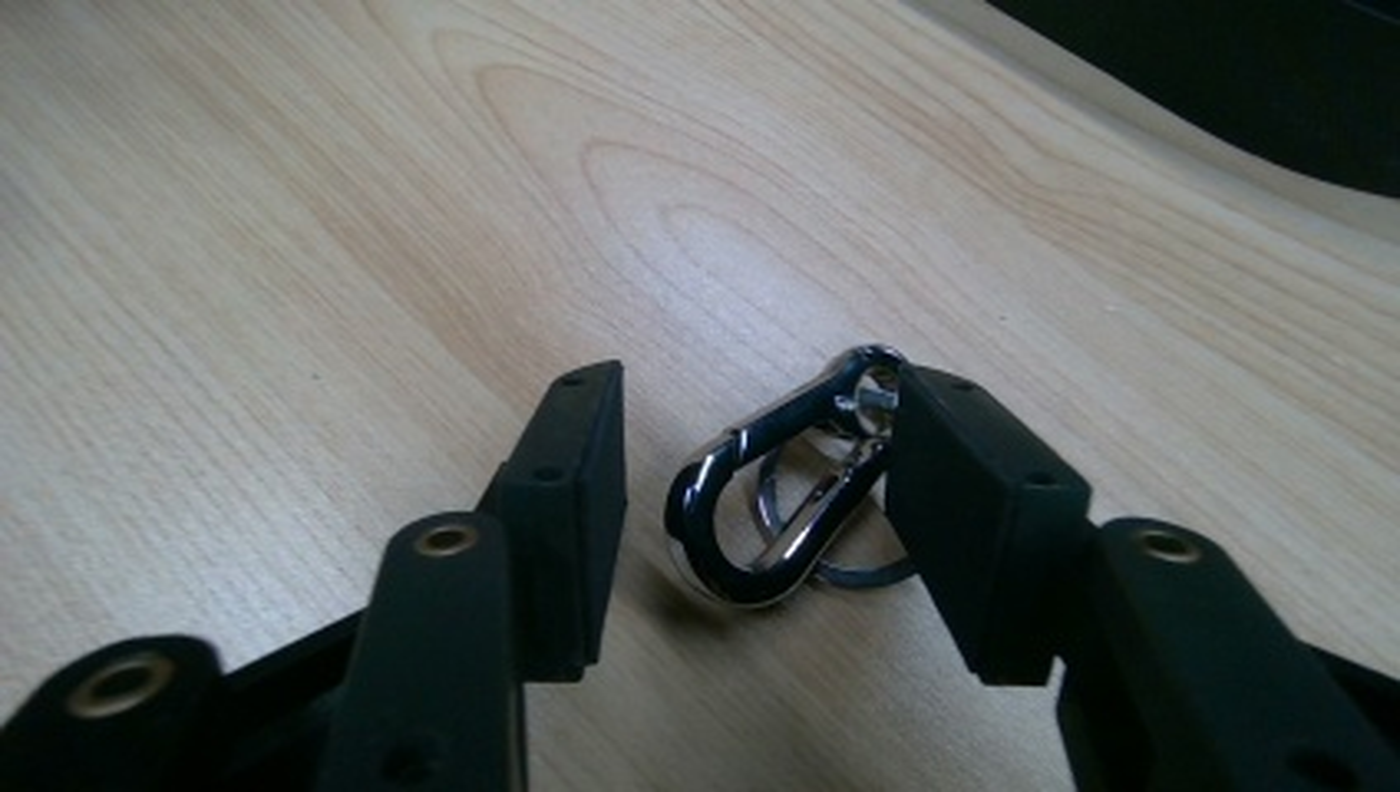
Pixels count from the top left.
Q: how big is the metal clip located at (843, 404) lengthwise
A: 3.9 centimetres
